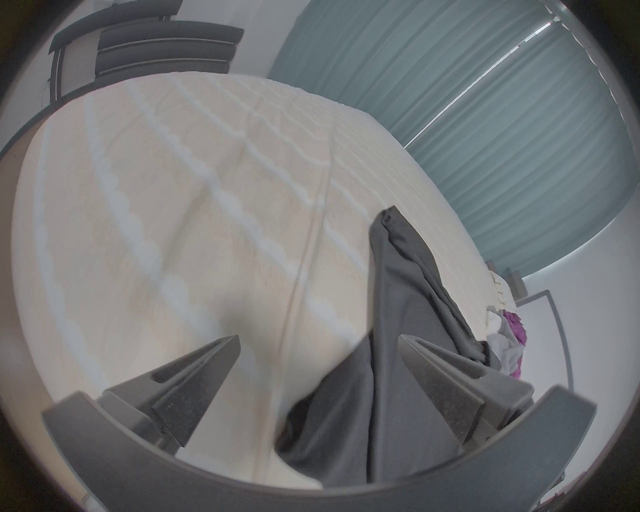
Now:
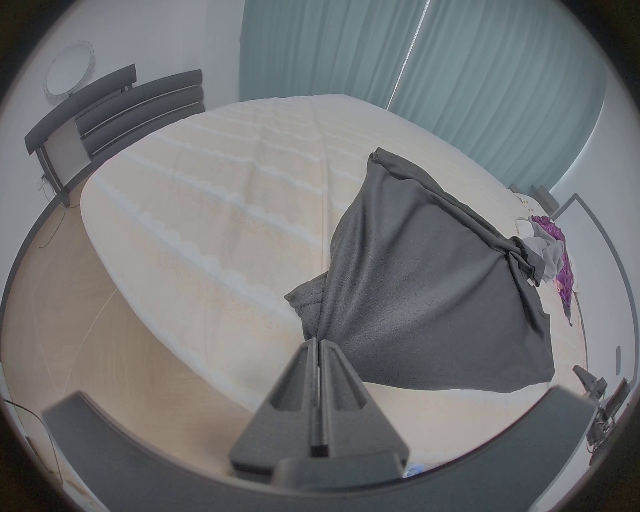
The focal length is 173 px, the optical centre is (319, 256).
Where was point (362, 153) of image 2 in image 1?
[370, 206]
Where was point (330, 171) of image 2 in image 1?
[321, 230]
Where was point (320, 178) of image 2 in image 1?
[302, 242]
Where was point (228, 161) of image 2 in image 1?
[177, 163]
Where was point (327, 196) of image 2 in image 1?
[301, 288]
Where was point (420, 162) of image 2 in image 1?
[426, 231]
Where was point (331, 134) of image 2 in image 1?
[343, 163]
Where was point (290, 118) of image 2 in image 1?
[302, 121]
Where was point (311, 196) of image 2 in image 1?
[275, 282]
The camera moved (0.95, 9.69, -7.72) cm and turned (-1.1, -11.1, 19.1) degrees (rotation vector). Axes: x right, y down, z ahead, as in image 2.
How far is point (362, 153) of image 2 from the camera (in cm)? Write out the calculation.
In image 1: (370, 206)
Lens distortion: too large to triangulate
Depth ≈ 31.5 cm
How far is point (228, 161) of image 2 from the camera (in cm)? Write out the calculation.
In image 1: (177, 163)
Lens distortion: too large to triangulate
Depth ≈ 21.9 cm
